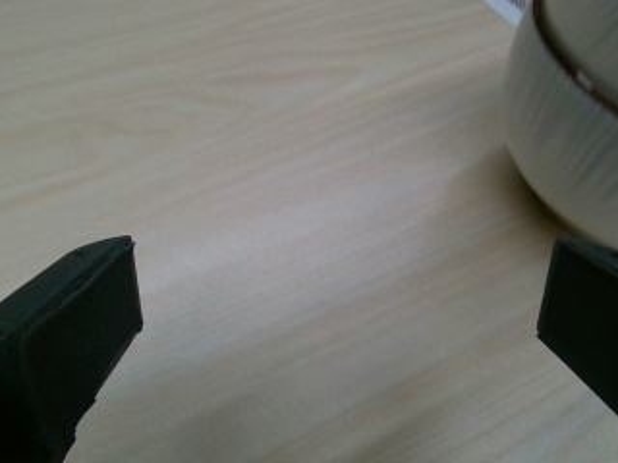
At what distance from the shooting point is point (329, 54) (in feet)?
0.690

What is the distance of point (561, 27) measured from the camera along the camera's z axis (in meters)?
0.107

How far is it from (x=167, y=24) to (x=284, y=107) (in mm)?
89

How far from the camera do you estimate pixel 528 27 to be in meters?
0.121

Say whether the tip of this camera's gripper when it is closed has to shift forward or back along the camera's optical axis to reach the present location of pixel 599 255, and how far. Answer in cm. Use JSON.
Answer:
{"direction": "back", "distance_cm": 3.7}

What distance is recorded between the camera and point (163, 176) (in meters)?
0.163

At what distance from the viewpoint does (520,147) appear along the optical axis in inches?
5.34

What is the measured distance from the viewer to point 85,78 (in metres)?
0.193

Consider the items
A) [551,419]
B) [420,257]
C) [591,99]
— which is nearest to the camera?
[591,99]

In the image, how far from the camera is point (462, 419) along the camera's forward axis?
0.122 metres

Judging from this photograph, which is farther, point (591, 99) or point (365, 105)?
point (365, 105)

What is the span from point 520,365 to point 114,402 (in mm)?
122

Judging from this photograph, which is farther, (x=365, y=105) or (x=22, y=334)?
(x=365, y=105)

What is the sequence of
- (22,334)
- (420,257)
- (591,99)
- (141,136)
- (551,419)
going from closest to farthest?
(22,334) < (591,99) < (551,419) < (420,257) < (141,136)

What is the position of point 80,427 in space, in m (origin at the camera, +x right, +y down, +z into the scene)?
(-0.064, 0.054, 0.114)

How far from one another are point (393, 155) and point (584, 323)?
0.110 m

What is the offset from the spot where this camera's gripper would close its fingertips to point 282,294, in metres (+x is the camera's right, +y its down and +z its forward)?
(-0.016, 0.013, 0.026)

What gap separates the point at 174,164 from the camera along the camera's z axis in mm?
167

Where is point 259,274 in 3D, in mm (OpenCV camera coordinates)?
(-17, 15, 143)

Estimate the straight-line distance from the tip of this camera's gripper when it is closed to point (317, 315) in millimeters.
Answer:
30

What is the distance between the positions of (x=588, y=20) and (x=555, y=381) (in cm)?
10.1

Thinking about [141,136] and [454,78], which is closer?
[141,136]

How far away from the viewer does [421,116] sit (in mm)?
189

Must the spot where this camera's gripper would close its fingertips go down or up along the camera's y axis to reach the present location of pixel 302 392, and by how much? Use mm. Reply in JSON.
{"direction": "down", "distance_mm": 40}

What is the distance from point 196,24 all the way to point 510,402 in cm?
22.2

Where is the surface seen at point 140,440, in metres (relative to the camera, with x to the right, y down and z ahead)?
(-0.047, 0.058, 0.114)

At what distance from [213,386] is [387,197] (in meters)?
0.092
